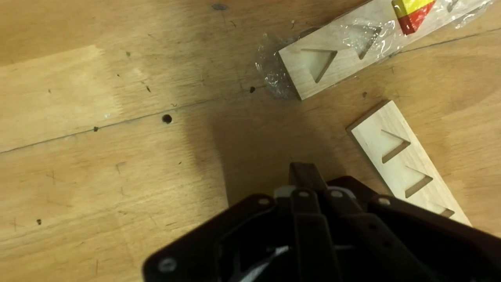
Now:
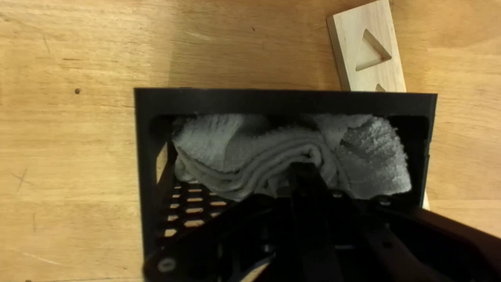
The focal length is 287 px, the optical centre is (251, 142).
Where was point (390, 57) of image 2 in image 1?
[409, 142]
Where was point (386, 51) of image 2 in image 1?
[405, 139]
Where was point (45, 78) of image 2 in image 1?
[158, 242]
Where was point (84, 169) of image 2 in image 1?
out of view
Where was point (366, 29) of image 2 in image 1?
[382, 130]
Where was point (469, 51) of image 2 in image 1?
[482, 106]
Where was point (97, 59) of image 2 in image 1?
[187, 218]
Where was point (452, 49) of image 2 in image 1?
[465, 110]
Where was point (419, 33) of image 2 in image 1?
[429, 109]
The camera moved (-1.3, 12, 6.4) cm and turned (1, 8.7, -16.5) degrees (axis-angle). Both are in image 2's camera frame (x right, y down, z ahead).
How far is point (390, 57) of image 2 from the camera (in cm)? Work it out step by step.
Same point in image 1: (409, 142)
Lens distortion: small
Corrected for the turn = (409, 142) rotated by (-1, -8.7, 16.5) degrees = (350, 183)
Shift in y = 183 − 57 = 126 px
Pixels from centre = 183 − 142 = 41 px
Depth = (focal length × move down − pixels from centre × move ahead) / shift = (287 × 12 − 41 × 6.4) / 126 = (3444 − 262.4) / 126 = 3181.6 / 126 = 25.3 cm
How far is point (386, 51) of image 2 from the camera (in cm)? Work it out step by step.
Same point in image 1: (405, 139)
Lens distortion: small
Corrected for the turn = (405, 139) rotated by (-1, -8.7, 16.5) degrees = (348, 179)
Shift in y = 179 − 51 = 128 px
Pixels from centre = 179 − 142 = 37 px
Depth = (focal length × move down − pixels from centre × move ahead) / shift = (287 × 12 − 37 × 6.4) / 128 = (3444 − 236.8) / 128 = 3207.2 / 128 = 25.1 cm
